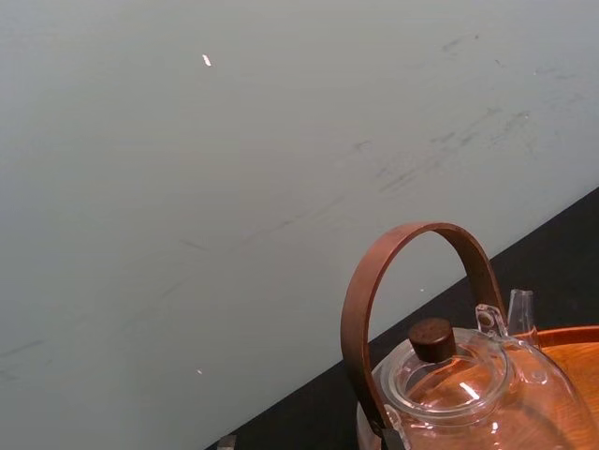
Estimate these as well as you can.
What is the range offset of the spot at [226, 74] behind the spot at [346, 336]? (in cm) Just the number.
18.8
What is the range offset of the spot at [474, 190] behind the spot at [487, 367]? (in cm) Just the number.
28.5
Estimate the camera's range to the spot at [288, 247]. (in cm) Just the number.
40.6
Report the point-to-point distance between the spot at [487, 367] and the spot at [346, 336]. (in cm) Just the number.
7.5
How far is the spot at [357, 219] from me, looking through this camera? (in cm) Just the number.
42.6
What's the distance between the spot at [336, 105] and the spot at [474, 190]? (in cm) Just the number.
21.3
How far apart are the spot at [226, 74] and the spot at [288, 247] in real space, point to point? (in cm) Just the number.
18.6
